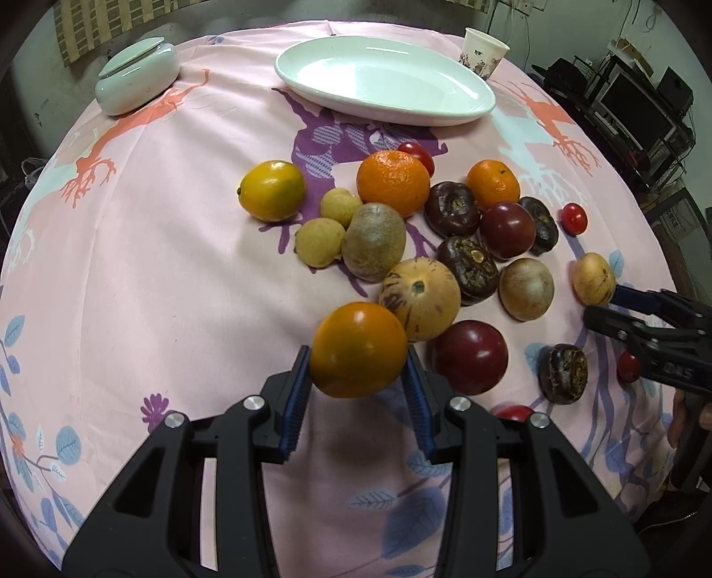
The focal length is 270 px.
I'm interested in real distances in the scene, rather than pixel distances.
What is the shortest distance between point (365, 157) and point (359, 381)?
17.1 centimetres

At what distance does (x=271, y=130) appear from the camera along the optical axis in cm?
20.5

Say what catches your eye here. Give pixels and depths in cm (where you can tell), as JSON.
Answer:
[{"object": "yellow-green citrus", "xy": [272, 190], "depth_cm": 14.5}, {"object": "pink tablecloth", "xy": [155, 275], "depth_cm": 14.3}, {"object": "orange tomato", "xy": [359, 349], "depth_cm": 9.7}, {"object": "striped pepino melon", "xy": [420, 299], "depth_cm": 12.5}, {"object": "pale lidded dish", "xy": [136, 76]}, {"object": "dark red tomato", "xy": [470, 357], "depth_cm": 11.5}]

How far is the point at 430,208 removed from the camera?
0.556 ft

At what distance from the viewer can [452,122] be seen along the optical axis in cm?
20.5

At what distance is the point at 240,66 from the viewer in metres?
0.261

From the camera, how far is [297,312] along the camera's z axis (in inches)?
5.80

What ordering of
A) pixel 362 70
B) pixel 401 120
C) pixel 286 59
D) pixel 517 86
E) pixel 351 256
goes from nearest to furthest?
pixel 351 256, pixel 401 120, pixel 286 59, pixel 362 70, pixel 517 86

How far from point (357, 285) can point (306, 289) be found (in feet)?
0.096

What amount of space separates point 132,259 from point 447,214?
21.8cm

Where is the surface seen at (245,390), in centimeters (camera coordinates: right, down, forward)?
(-5.7, 5.5, 12.6)

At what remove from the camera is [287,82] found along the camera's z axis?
0.196 meters

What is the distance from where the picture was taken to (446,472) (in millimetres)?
114

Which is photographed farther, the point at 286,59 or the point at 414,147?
the point at 286,59

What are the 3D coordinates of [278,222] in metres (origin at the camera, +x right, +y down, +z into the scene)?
(-0.050, -0.039, 0.169)

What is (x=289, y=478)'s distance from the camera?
10.9 centimetres

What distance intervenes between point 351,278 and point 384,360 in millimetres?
70

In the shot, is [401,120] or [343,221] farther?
[401,120]
